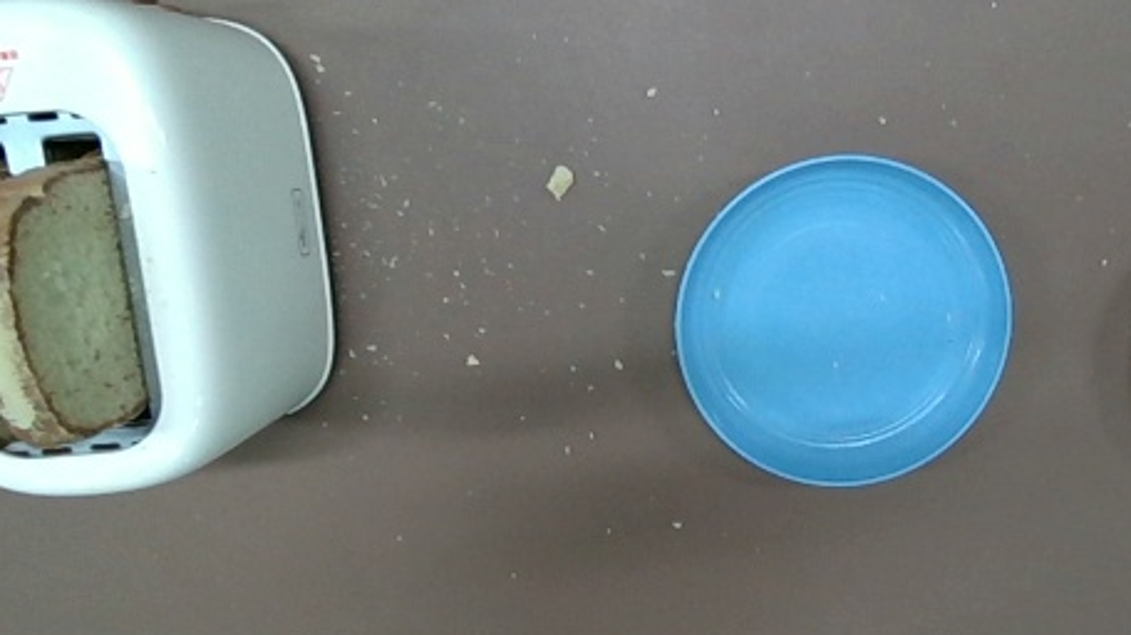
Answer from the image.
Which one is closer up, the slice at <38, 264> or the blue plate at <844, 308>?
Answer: The slice
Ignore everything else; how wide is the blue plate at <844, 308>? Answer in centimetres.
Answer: 19.9 cm
